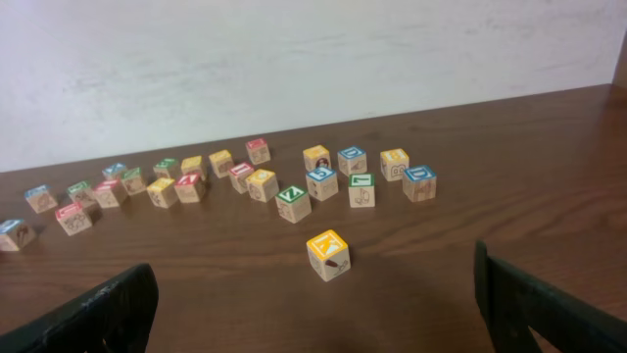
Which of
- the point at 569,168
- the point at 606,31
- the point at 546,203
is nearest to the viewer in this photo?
the point at 546,203

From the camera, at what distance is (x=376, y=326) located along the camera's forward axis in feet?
0.845

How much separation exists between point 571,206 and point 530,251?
0.308 ft

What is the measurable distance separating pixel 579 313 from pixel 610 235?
33.6 cm

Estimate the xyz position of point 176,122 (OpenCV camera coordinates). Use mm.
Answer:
(-258, -103, 613)

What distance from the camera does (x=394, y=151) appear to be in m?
0.430

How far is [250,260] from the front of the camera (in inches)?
13.47

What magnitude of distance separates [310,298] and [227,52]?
44.0 centimetres

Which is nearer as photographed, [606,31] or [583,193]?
[583,193]

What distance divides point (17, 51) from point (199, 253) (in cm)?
51.5

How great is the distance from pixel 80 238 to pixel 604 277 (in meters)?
0.577

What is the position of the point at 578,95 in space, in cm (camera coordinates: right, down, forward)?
(48.6, -14.4, 57.0)

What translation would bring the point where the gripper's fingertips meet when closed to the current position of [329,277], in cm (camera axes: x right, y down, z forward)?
(1.9, 6.2, 20.7)

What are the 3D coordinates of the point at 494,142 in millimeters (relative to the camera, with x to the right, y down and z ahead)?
(276, -49, 474)

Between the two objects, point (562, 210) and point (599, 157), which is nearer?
point (562, 210)

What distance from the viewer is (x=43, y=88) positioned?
575 mm

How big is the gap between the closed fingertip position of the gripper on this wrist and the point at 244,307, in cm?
22.4

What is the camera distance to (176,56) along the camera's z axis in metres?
0.550

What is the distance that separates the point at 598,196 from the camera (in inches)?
13.70

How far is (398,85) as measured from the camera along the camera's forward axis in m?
0.587

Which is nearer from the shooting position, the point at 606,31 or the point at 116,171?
the point at 116,171

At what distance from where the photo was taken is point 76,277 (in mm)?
361

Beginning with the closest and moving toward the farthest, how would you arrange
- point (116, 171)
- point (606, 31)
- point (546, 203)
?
point (546, 203) → point (116, 171) → point (606, 31)

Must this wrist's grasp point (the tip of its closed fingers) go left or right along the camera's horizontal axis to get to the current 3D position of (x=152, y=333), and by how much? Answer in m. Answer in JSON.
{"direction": "left", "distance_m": 0.142}

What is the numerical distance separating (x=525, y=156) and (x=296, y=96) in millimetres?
378

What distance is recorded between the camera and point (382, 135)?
544mm

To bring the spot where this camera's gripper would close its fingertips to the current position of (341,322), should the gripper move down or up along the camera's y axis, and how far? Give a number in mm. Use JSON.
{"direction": "down", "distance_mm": 88}
